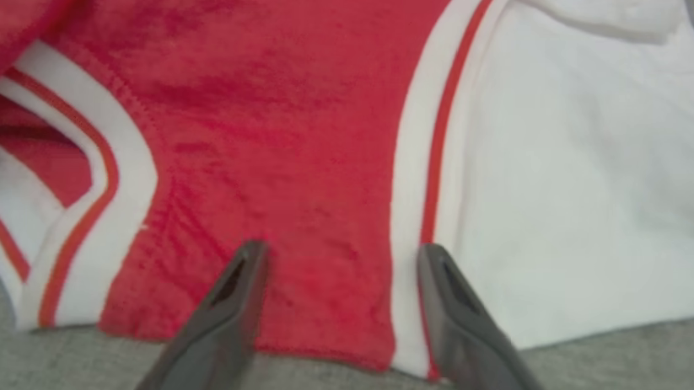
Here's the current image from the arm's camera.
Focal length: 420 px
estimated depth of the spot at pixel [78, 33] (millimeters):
119
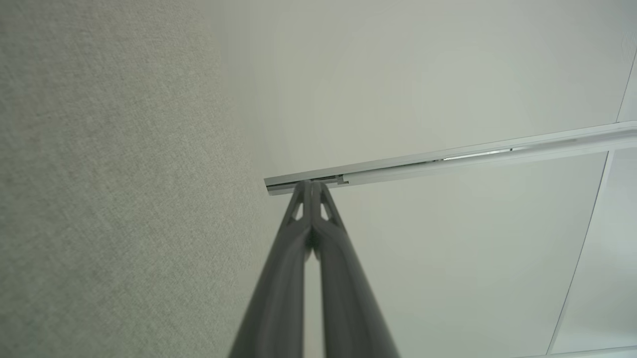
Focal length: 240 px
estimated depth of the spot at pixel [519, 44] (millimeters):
558
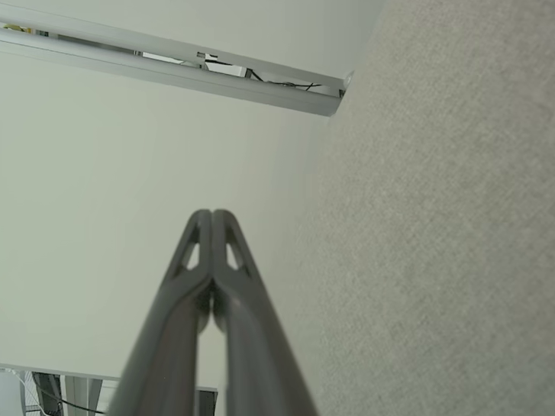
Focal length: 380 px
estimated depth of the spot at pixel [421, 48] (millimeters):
254
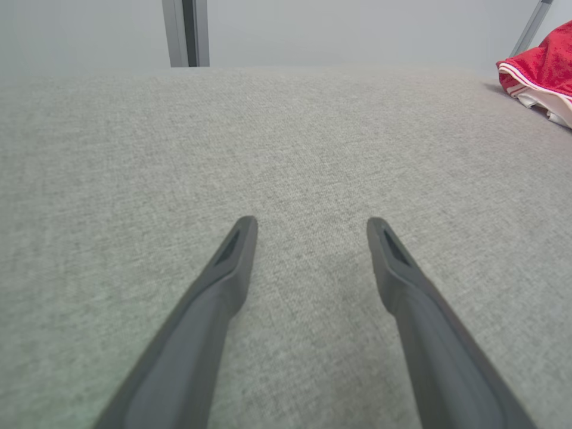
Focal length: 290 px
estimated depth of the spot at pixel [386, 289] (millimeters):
79
